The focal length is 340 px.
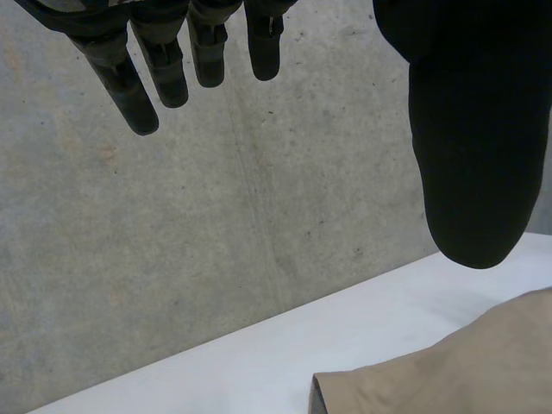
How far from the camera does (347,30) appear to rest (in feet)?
2.46

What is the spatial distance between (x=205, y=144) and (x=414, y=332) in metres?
0.50

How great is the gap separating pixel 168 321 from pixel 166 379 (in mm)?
113

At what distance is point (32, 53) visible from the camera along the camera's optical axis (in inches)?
22.14

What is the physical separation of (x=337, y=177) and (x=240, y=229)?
0.25m

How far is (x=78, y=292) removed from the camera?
60.8cm

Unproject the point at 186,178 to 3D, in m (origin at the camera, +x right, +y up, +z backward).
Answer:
(-0.175, 0.062, -0.658)

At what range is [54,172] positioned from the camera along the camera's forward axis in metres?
0.58

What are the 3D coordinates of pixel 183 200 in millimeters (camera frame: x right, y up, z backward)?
(-182, 18, -659)

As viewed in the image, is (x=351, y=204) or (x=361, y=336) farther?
(x=351, y=204)

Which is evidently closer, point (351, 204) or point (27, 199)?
point (27, 199)

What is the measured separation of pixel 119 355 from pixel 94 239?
227 millimetres

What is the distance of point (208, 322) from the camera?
68.9 cm

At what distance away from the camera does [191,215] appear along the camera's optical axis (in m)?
0.67

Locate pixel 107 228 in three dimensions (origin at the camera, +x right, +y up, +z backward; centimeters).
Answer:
(-31.0, -3.5, -61.8)

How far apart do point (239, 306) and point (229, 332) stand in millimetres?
56

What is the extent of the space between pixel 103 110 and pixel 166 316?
40.3cm

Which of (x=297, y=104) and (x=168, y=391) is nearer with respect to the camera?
(x=168, y=391)

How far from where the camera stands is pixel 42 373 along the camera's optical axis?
598mm

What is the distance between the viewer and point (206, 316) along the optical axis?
687 mm

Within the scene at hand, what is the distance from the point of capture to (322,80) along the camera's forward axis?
2.417 ft
